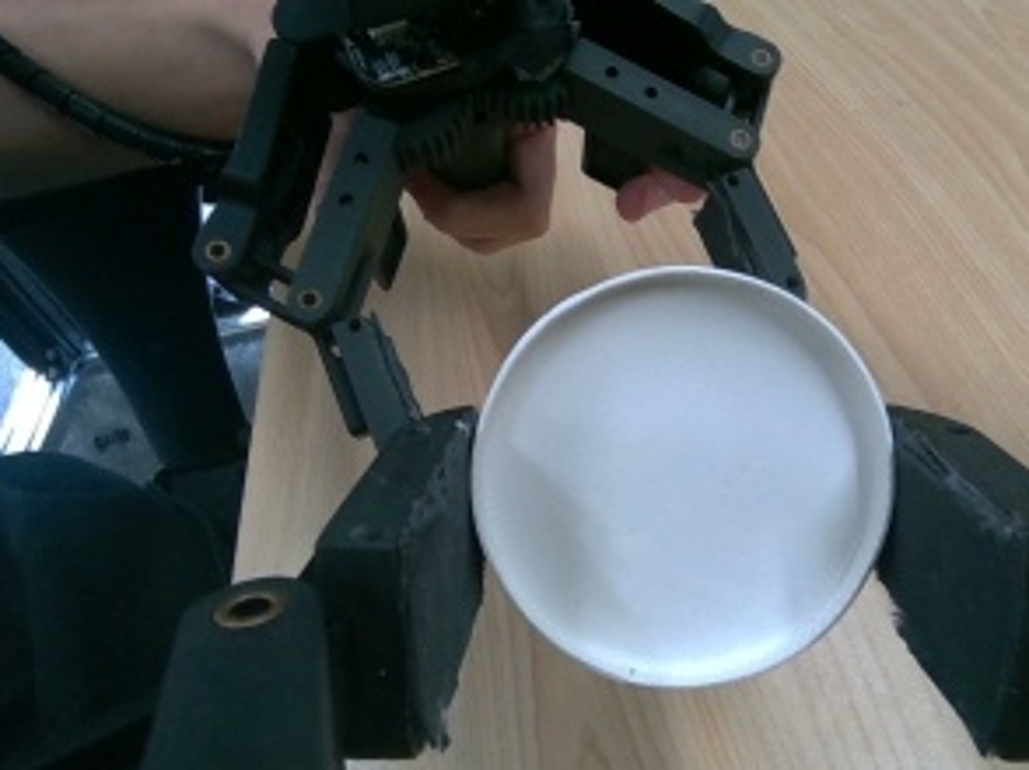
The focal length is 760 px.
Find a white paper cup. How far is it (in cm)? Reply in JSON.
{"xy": [680, 446], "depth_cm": 9.2}
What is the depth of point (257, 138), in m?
0.168
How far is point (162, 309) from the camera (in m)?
0.441
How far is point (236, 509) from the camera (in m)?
0.367
